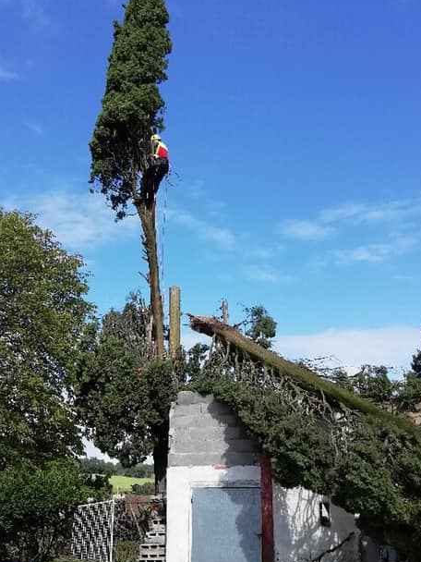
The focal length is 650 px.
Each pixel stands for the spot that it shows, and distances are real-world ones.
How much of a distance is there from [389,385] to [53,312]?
12.6 meters

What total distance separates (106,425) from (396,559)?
23.3 ft

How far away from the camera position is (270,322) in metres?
14.2

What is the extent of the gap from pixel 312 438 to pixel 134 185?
11.1 m

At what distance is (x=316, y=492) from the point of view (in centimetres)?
968

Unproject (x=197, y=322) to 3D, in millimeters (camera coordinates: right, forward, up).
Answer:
(-278, 13152, -845)

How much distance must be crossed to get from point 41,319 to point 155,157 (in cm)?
632

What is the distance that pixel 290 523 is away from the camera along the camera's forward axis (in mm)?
11060

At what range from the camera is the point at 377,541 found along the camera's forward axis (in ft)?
30.7

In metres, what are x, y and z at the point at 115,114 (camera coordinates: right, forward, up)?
(-2.60, 17.91, 4.54)

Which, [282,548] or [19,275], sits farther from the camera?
[19,275]

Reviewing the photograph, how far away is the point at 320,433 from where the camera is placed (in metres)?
9.89

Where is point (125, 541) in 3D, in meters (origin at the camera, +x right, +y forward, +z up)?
(-1.86, 13.72, -5.68)

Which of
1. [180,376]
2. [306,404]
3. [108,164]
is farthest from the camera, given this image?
[108,164]

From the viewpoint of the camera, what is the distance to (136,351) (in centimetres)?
1586

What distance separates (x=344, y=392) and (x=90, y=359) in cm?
767

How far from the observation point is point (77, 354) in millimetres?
20047

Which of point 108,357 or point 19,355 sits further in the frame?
point 19,355

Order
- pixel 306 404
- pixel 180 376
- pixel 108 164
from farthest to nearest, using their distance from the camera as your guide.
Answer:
1. pixel 108 164
2. pixel 180 376
3. pixel 306 404

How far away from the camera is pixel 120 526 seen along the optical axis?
1421cm

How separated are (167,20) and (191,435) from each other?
12.8 metres

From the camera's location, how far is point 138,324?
1721 cm

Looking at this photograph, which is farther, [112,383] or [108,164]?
[108,164]
